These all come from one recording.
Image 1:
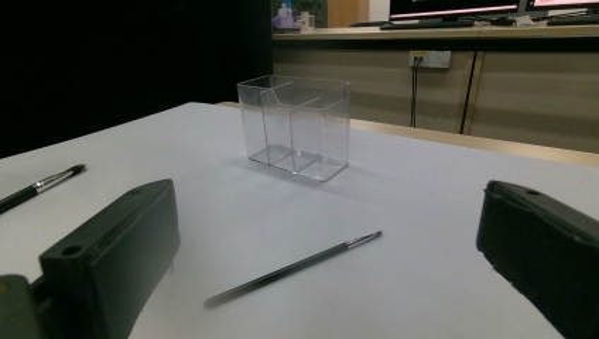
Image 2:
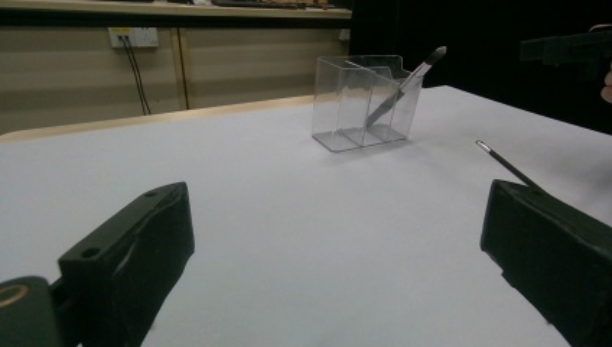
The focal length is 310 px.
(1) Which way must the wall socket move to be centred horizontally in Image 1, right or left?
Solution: Left.
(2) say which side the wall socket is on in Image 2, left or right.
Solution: Left.
